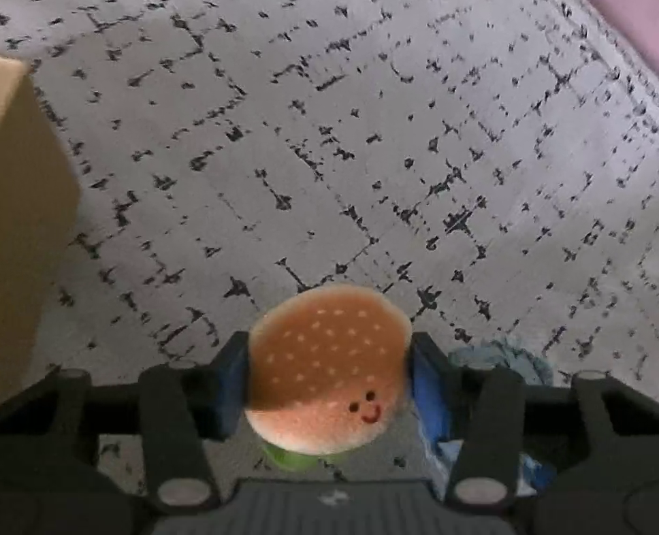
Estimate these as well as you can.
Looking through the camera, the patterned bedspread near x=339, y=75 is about 26.3 cm away.
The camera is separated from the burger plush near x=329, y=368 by 13.0 cm.
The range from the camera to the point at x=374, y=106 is 26.2 cm.
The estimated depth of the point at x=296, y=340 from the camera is 13.3 cm.
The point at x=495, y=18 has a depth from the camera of 30.4 cm.
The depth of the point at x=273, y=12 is 26.3 cm.
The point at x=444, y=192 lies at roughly 25.5 cm from the camera.
